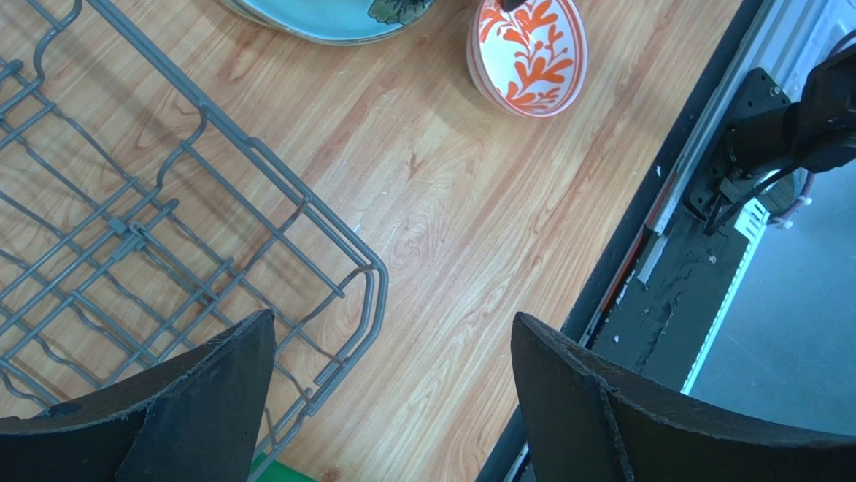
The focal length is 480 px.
<question>I need to center on the bowl @ 526,42. Shift left or right?</question>
<answer>Right</answer>
<question>Robot self-check: advance 80 centimetres in gripper direction; still short of the bowl @ 526,42?</question>
<answer>No</answer>
